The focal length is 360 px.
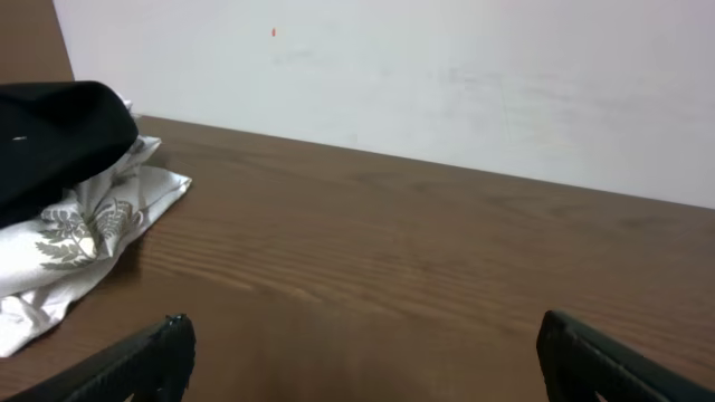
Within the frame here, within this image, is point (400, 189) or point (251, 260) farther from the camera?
point (400, 189)

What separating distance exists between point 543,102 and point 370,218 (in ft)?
1.072

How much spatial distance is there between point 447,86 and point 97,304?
0.499m

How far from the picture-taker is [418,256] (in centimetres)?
39.4

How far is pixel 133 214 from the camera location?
0.363 m

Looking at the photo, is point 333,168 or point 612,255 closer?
point 612,255

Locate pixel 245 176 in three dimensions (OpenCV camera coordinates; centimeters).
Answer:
(-15.8, -3.4, 49.6)

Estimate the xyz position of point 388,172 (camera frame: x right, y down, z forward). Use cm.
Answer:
(4.2, -4.5, 56.0)

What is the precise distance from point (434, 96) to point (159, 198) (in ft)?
1.328

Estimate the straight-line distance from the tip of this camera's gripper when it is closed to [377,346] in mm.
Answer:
212

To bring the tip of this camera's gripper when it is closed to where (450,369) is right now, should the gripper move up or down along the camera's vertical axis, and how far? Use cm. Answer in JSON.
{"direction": "down", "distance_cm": 9.7}

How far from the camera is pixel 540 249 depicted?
0.435 metres

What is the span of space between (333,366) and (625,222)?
1.589ft

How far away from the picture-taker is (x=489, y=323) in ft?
1.069

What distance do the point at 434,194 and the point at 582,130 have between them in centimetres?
26.1

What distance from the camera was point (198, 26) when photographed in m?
0.547

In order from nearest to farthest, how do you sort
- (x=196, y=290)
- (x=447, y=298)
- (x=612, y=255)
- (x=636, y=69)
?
(x=196, y=290), (x=447, y=298), (x=612, y=255), (x=636, y=69)

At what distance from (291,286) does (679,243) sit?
0.523 meters

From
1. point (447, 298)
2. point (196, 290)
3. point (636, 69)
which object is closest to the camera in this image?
point (196, 290)

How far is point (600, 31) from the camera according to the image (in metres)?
0.488

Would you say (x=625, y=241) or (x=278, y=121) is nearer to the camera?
(x=625, y=241)

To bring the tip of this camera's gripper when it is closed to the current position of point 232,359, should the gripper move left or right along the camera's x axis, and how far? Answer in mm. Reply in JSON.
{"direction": "left", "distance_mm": 93}

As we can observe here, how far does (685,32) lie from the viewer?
47.7 centimetres

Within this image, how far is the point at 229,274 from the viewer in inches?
13.26

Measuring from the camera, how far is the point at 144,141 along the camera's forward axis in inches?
18.10

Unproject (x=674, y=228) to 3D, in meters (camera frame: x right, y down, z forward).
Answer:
(0.461, 0.039, 0.528)

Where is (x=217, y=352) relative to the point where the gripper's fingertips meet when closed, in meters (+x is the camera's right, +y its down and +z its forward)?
(-0.106, 0.078, 0.173)
